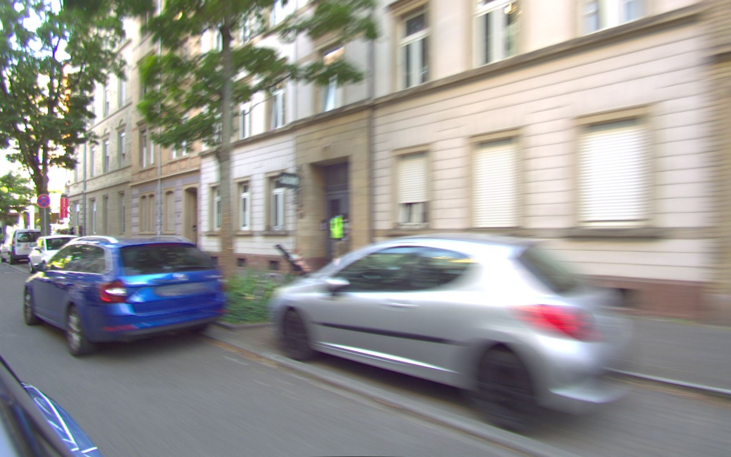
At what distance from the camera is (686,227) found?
5875mm

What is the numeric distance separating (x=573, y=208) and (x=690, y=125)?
1.99 metres

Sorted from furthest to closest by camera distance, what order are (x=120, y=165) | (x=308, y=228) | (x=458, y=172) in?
1. (x=120, y=165)
2. (x=308, y=228)
3. (x=458, y=172)

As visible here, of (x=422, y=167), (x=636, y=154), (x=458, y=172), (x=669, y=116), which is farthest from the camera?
(x=422, y=167)

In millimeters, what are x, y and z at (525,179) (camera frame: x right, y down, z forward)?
(3247, -912, 7457)

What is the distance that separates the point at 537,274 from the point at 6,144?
25901 mm

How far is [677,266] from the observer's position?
19.4 ft

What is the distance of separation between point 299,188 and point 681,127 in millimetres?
8945

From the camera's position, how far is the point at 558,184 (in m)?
7.08

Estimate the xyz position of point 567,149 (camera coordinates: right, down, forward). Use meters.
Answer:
(3.80, -1.39, 6.95)

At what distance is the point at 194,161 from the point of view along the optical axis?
16.8 metres

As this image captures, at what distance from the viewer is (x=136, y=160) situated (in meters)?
21.4

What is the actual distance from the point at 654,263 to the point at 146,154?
22106 mm

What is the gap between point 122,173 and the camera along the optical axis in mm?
22822

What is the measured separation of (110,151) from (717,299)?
28.9 m

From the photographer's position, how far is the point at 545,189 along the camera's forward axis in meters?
7.24

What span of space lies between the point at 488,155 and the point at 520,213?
4.66 feet

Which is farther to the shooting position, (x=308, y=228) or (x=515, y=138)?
(x=308, y=228)

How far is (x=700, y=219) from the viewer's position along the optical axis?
577cm

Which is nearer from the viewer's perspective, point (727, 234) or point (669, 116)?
point (727, 234)

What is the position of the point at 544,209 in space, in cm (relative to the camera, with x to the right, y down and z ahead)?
(351, -32, 721)

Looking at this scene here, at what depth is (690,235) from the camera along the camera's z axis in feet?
19.1
